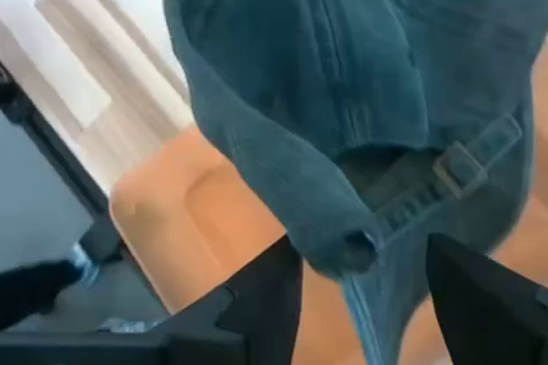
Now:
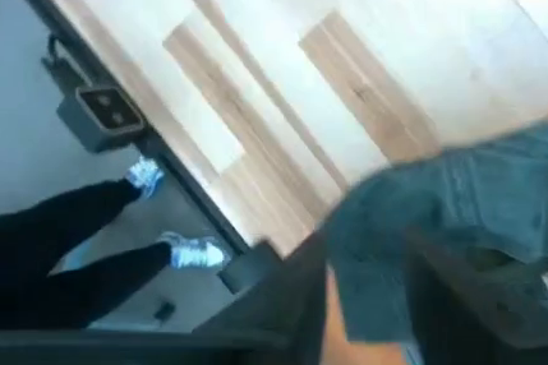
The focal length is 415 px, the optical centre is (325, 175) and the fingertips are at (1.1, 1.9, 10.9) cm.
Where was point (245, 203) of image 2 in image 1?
[107, 149]
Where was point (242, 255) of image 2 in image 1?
[101, 214]
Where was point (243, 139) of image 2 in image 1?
[106, 83]
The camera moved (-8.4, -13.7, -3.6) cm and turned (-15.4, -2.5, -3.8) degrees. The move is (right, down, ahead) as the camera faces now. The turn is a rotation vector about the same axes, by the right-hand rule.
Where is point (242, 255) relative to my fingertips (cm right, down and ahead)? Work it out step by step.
Same point in image 1: (101, 214)
Lens distortion: small
Corrected for the turn = (101, 214) rotated by (15.4, 2.5, 3.8) degrees = (122, 88)
Shift in y = 88 - 255 = -167 px
Pixels from centre = 88 - 175 = -87 px
Depth = (focal length * move down - pixels from centre * move ahead) / shift = (415 * (-13.7) - (-87) * (-3.6)) / (-167) = (-5685.5 - 313.2) / (-167) = -5998.7 / (-167) = 35.9 cm
Right of the camera = (x - centre x) * depth / focal length = (242 - 325) * 35.9 / 415 = -7.2 cm
Down from the camera = (y - centre y) * depth / focal length = (255 - 175) * 35.9 / 415 = 6.9 cm
From the fingertips = (right, down, depth) - fingertips = (-7.2, 6.9, 35.9) - (1.1, 1.9, 10.9) = (-8.3, 5.0, 25.0) cm
Would the fingertips close on that exact spot? no
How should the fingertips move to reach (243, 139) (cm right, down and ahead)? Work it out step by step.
Same point in image 1: (106, 83)
Lens distortion: small
Corrected for the turn = (106, 83) rotated by (15.4, 2.5, 3.8) degrees = (118, -57)
Shift in y = -57 - 139 = -196 px
Pixels from centre = -57 - 175 = -232 px
Depth = (focal length * move down - pixels from centre * move ahead) / shift = (415 * (-13.7) - (-232) * (-3.6)) / (-196) = (-5685.5 - 835.2) / (-196) = -6520.7 / (-196) = 33.3 cm
Right of the camera = (x - centre x) * depth / focal length = (243 - 325) * 33.3 / 415 = -6.6 cm
Down from the camera = (y - centre y) * depth / focal length = (139 - 175) * 33.3 / 415 = -2.9 cm
From the fingertips = (right, down, depth) - fingertips = (-6.6, -2.9, 33.3) - (1.1, 1.9, 10.9) = (-7.7, -4.8, 22.4) cm
Would the fingertips close on that exact spot? no
